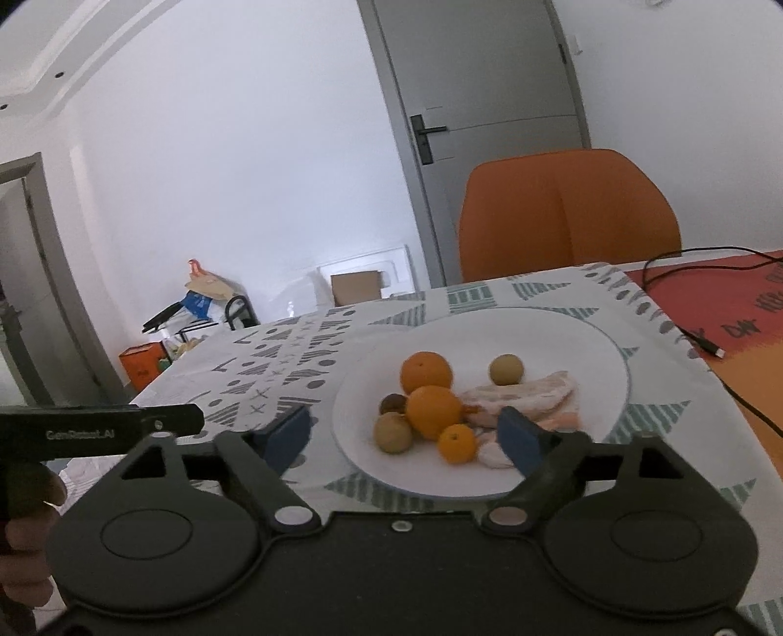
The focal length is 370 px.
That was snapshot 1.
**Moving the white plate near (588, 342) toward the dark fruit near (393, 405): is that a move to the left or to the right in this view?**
left

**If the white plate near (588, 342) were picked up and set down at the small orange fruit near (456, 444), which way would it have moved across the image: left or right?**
left

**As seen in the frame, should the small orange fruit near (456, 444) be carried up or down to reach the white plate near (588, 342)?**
up

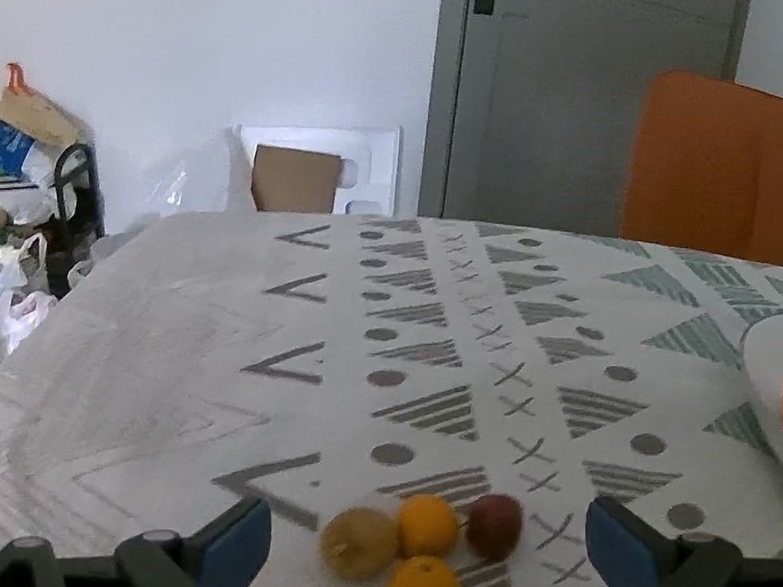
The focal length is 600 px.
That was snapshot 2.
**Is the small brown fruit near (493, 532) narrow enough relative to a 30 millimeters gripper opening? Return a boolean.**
True

